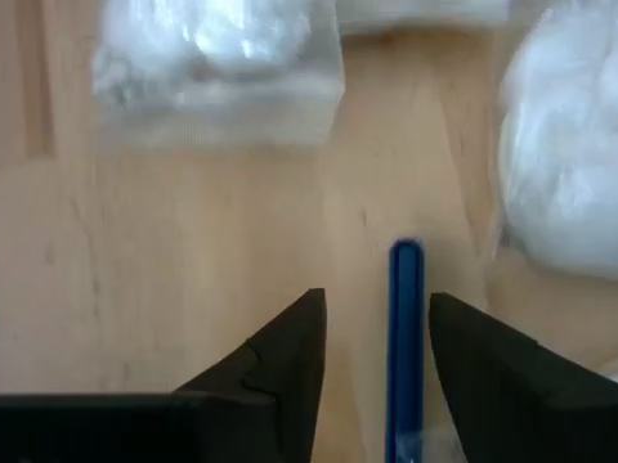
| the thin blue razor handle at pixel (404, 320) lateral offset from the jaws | Right 1 centimeter. |
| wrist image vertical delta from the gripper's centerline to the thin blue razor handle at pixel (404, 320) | Down 1 centimeter. |
